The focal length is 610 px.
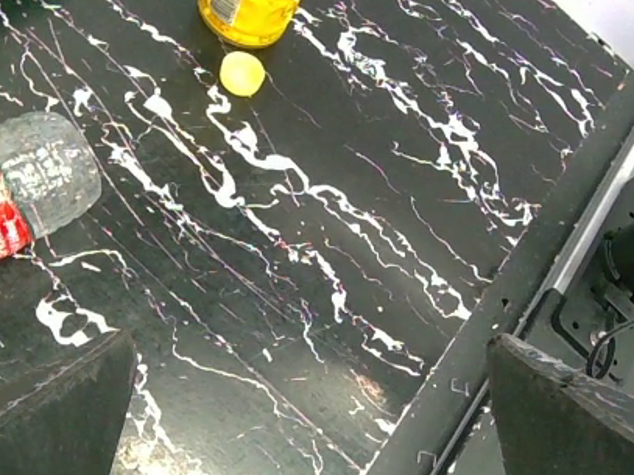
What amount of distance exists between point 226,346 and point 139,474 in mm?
85

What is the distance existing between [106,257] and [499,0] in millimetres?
463

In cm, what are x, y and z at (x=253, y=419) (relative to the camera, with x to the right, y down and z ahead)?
(-3.7, 10.5, 34.4)

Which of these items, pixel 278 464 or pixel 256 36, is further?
pixel 256 36

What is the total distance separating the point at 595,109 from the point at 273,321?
40.7 cm

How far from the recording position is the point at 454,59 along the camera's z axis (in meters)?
0.542

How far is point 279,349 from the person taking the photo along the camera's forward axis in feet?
1.207

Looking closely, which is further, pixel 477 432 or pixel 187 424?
pixel 477 432

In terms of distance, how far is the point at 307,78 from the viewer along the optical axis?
0.469 meters

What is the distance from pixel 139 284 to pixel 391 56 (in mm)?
292

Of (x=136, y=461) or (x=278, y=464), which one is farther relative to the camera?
(x=278, y=464)

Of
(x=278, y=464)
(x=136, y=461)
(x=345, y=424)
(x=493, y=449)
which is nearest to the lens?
(x=136, y=461)

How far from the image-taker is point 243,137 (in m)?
0.424

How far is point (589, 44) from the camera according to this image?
2.078 feet

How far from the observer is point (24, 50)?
0.390 meters

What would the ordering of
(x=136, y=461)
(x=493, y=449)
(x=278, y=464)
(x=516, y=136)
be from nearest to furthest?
(x=136, y=461), (x=278, y=464), (x=493, y=449), (x=516, y=136)

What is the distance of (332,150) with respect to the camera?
1.471 feet

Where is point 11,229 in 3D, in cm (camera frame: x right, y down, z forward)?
(-14.9, -0.4, 29.5)

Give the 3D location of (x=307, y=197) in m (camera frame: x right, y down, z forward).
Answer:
(-0.007, -0.028, 0.423)

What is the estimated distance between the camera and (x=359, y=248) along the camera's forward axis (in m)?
0.420

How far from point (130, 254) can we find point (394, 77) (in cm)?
26.8

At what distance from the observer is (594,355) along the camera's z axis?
43.9 cm

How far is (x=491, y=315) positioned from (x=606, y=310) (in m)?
0.099
